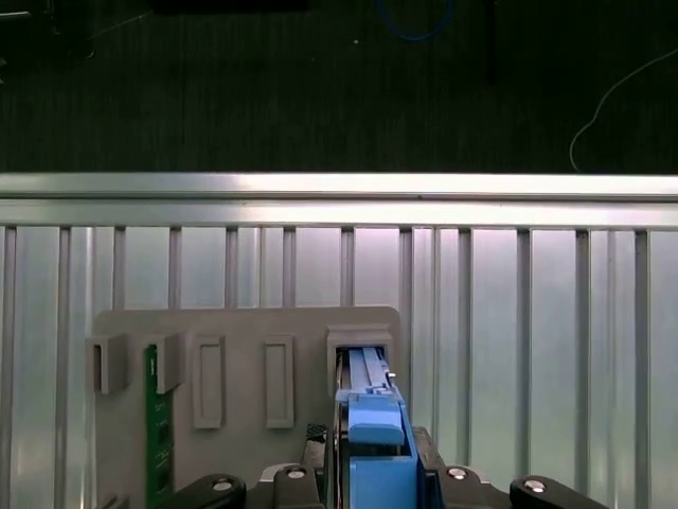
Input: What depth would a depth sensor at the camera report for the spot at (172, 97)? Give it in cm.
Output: It's roughly 112.3 cm from the lens.
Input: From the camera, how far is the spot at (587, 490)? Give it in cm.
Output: Estimated at 27.9 cm.
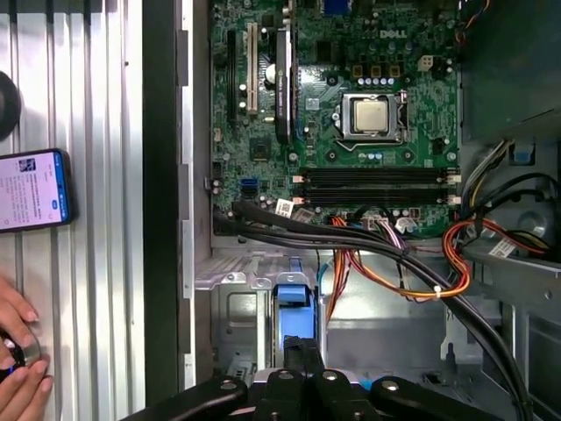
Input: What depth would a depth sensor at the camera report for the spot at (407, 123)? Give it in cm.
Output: It's roughly 34.0 cm from the lens.
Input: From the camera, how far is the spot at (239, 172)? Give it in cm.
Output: Estimated at 34.4 cm.
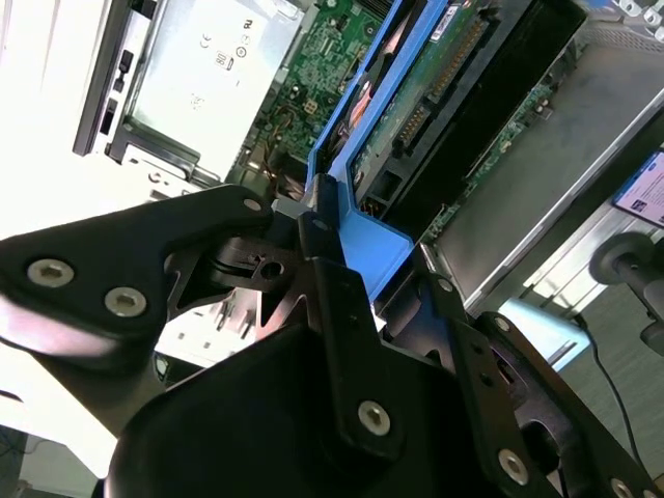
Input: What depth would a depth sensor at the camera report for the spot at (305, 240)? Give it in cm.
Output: It's roughly 10.7 cm from the lens.
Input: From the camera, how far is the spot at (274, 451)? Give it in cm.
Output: Estimated at 6.1 cm.
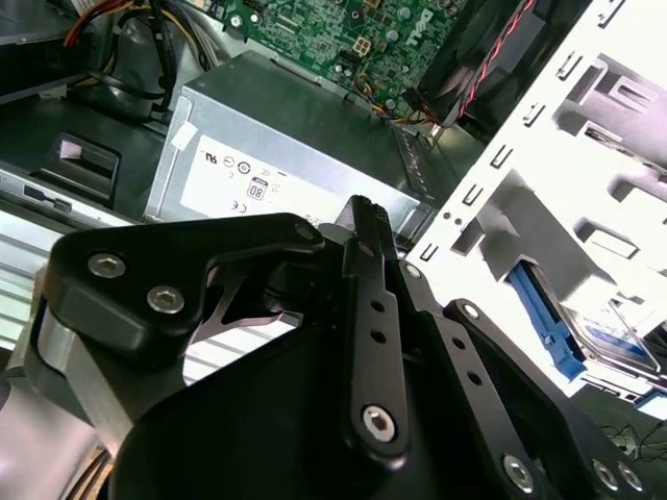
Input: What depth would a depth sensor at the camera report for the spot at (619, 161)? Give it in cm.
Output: It's roughly 35.7 cm from the lens.
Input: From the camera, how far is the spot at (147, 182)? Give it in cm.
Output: Estimated at 28.6 cm.
